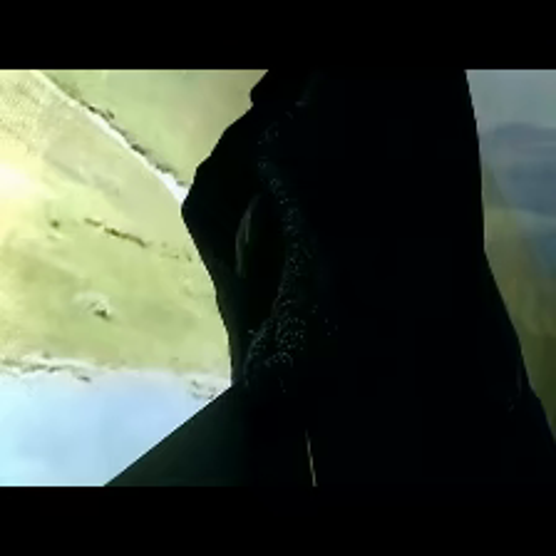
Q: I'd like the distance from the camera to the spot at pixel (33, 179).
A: The camera is separated from the spot at pixel (33, 179) by 206 mm.
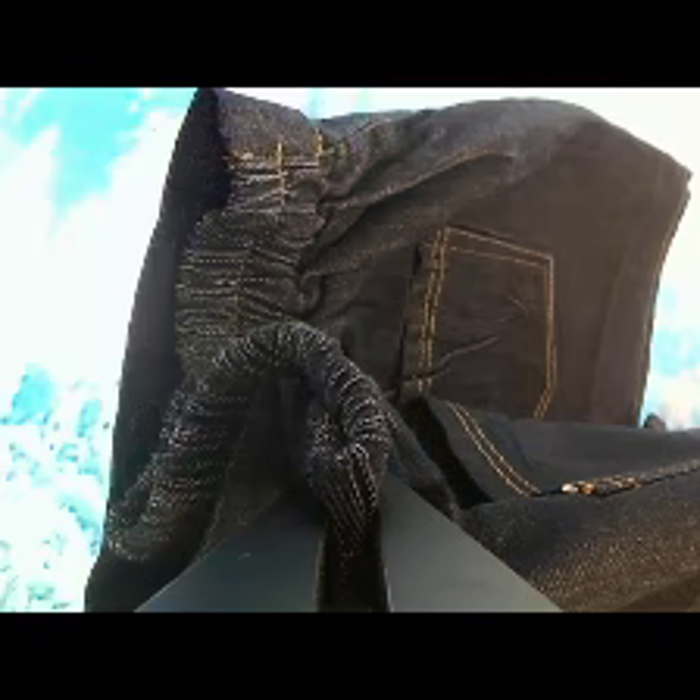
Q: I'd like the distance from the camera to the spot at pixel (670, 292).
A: The camera is separated from the spot at pixel (670, 292) by 667 mm.
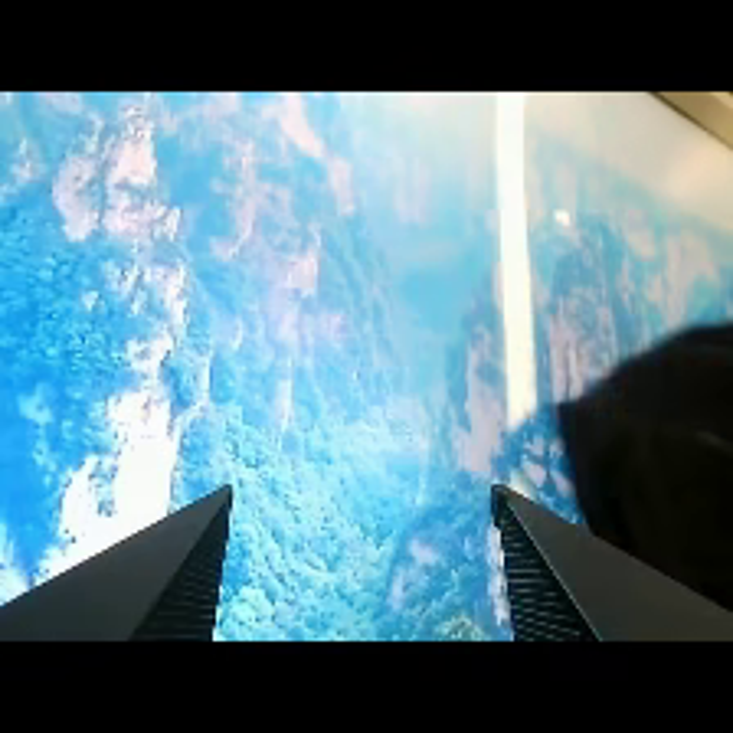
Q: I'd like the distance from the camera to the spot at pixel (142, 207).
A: The camera is separated from the spot at pixel (142, 207) by 436 mm.
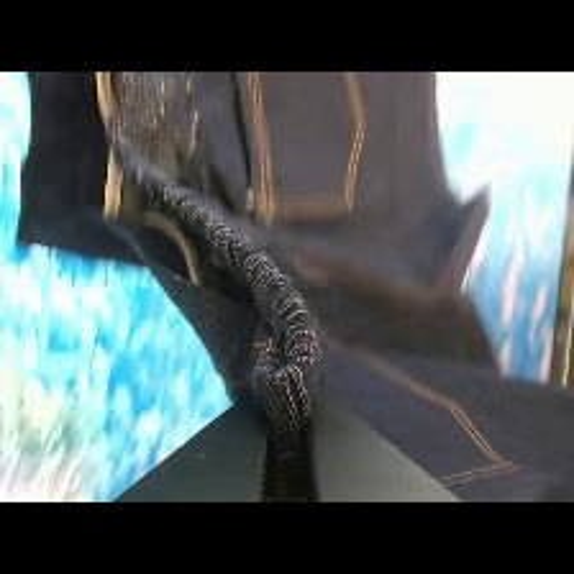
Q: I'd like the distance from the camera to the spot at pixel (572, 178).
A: The camera is separated from the spot at pixel (572, 178) by 1220 mm.
